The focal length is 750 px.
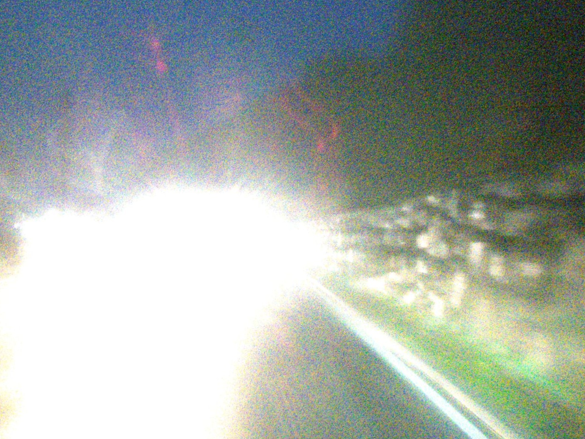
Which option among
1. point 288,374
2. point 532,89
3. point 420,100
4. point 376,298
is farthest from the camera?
point 420,100

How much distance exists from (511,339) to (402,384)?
1683 mm

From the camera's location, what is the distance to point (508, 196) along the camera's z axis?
9857mm

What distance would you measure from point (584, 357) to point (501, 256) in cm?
262

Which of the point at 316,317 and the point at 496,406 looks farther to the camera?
the point at 316,317

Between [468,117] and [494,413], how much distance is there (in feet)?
65.6

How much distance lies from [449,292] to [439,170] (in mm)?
18835

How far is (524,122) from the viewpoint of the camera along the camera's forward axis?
20.0m

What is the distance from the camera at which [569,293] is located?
7478 mm

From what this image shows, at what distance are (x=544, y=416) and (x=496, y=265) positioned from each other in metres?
3.89

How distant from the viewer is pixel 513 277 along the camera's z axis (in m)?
9.21

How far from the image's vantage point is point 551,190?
847 centimetres

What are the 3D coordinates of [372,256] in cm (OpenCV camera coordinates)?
(223, 98, 2102)

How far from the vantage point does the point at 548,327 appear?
8.18 meters

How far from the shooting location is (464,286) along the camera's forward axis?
1119cm

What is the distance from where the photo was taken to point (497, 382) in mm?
7301

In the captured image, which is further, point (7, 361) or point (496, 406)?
point (7, 361)

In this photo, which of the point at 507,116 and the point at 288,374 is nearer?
the point at 288,374

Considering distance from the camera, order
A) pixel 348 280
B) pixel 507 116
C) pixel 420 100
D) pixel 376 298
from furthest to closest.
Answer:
1. pixel 420 100
2. pixel 348 280
3. pixel 507 116
4. pixel 376 298

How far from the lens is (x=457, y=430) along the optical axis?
21.2 feet

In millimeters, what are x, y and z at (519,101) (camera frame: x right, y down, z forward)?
(6083, -3007, 20246)

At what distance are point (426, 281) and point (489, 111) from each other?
397 inches

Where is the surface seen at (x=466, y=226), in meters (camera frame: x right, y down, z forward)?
(2.75, 0.11, 11.91)
